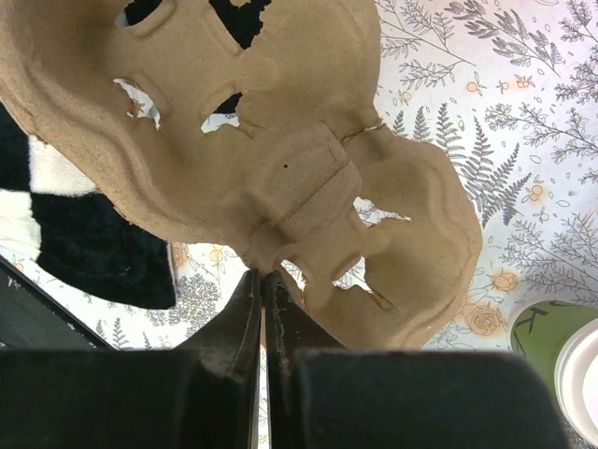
What's the depth to the surface at (365,376)? Tell me briefly. Answer: Approximately 3.3 centimeters.
From the camera, how far is the surface at (553,277)? Tell me briefly. Answer: 37.0 centimeters, roughly.
Which of the two, the surface at (562,363) or the surface at (42,26), is further from the camera? Answer in a sentence. Answer: My answer is the surface at (562,363).
